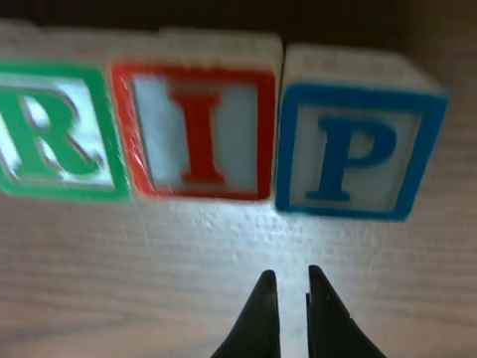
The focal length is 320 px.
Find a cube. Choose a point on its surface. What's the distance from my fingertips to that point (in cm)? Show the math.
Where the fingertips would meet: pixel (282, 296), depth: about 9.5 cm
Cube: pixel (364, 105), depth: about 5.6 cm
Ahead = object depth - fingertip depth = 5.6 - 9.5 = -3.9 cm
Right of the fingertips: about 1.4 cm
Down from the fingertips: about -4.7 cm
Total distance = sqrt(ahead^2 + right^2 + down^2) = sqrt((-3.9)^2 + 1.4^2 + (-4.7)^2) = 6.3 cm
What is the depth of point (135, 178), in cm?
6.6
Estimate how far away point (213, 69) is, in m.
0.055
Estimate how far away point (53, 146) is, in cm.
6.3
